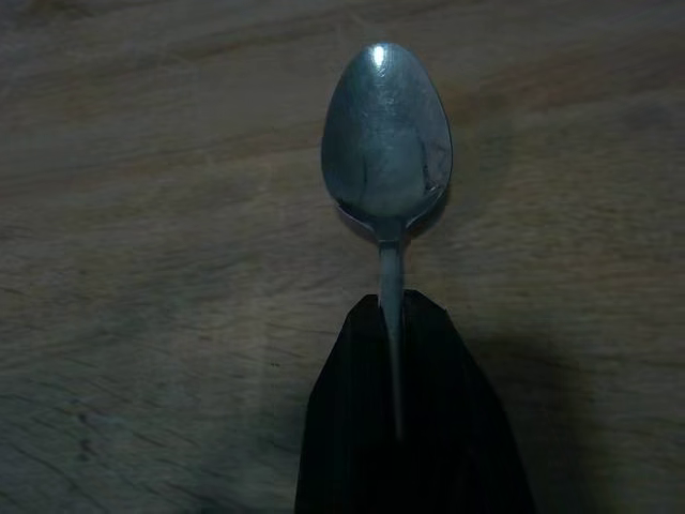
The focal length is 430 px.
(1) What's the depth to the spoon seen at (385,140)?
Solution: 11.8cm
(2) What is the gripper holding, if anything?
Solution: A spoon, by its handle
(3) What's the distance to the surface at (271,191) from the camera position?
Solution: 14.3cm
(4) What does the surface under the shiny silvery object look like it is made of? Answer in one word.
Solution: Wood
(5) Which is at less depth: the surface at (591,285) or the surface at (182,91)?
Solution: the surface at (591,285)
(6) what depth is the surface at (394,191) at
Solution: 11.5cm
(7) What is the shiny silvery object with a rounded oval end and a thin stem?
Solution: It is a spoon.
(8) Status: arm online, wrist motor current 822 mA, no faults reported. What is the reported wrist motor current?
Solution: 822 mA
